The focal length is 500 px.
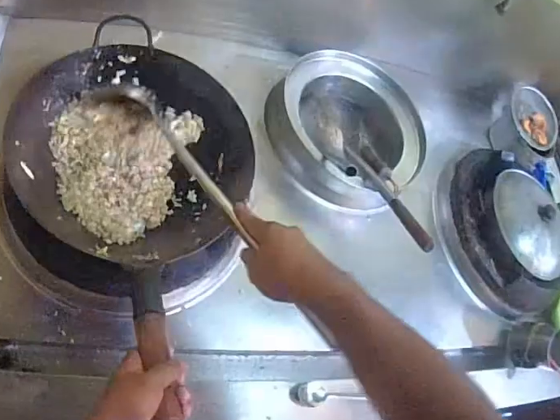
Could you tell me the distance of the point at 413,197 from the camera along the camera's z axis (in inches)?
38.96

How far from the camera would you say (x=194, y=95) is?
0.76 meters

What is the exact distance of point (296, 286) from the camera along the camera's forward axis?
0.47 m

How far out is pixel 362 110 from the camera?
1012 millimetres

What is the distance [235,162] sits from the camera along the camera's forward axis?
0.72 m

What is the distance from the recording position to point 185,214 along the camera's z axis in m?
0.74

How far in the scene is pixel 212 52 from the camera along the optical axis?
3.073 feet

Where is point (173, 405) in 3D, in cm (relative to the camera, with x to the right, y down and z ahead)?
(-10.2, 19.7, 46.8)

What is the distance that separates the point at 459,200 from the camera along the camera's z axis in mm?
967

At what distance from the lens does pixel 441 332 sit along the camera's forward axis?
0.88 meters

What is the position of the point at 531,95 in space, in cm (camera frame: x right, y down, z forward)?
(63.0, -28.5, 109.5)

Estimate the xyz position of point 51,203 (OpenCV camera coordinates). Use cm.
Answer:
(-30.4, -1.3, 61.9)
